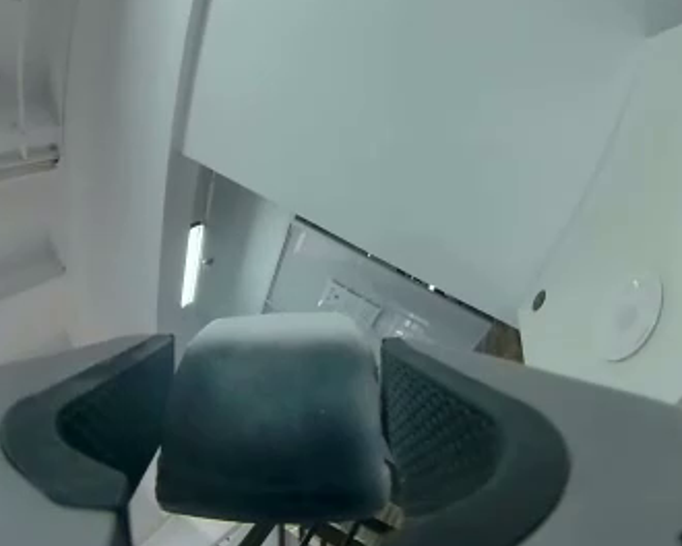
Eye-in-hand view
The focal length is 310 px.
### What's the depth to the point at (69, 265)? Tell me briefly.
Roughly 2.38 metres from the viewpoint.

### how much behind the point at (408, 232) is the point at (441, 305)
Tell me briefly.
2.74 metres behind.

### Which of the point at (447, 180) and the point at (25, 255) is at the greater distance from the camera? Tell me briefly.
It would be the point at (25, 255).

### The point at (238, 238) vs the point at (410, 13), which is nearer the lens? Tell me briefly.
The point at (410, 13) sits closer.

